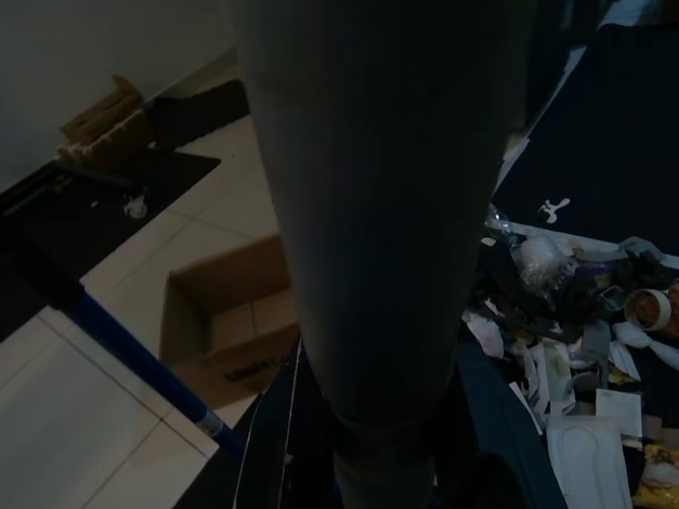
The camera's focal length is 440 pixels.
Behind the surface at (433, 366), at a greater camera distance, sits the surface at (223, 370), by 894 millimeters.
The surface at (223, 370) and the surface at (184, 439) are 224 millimeters apart.
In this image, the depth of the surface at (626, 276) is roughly 932 millimeters.
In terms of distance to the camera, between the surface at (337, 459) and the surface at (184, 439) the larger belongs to the surface at (184, 439).
